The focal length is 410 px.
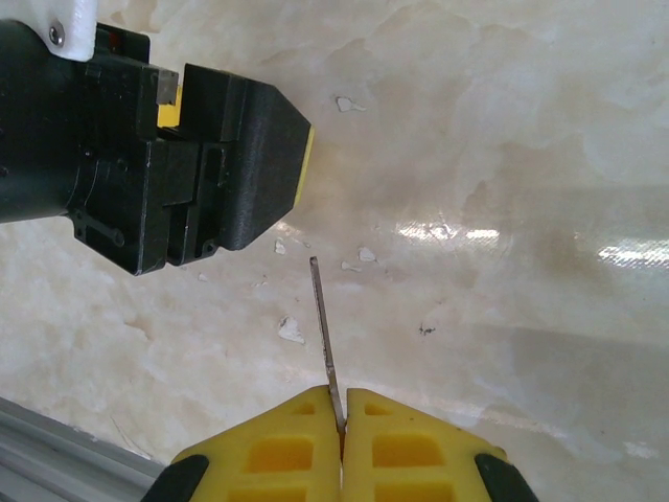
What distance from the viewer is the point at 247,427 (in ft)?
0.24

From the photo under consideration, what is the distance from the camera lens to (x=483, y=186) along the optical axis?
0.563 ft

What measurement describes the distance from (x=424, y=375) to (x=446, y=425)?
0.12 m

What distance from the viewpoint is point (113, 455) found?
0.27 meters

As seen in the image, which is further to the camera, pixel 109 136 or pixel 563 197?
pixel 563 197

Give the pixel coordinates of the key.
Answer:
[325,325]

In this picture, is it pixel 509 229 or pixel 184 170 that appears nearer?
pixel 184 170

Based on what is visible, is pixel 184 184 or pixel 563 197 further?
pixel 563 197

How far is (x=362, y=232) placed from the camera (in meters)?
0.20

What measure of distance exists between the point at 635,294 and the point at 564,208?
0.04 m

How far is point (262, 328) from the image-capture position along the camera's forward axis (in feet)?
0.72

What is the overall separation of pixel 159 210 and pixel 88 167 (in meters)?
0.02

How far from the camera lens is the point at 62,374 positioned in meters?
0.29

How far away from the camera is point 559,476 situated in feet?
0.53

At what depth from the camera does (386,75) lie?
7.38 inches

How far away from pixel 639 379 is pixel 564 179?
0.08 metres

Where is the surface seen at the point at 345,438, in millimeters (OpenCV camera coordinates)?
(2, 32, 71)

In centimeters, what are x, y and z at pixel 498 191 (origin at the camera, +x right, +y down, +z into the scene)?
(6.7, -2.6, 16.9)
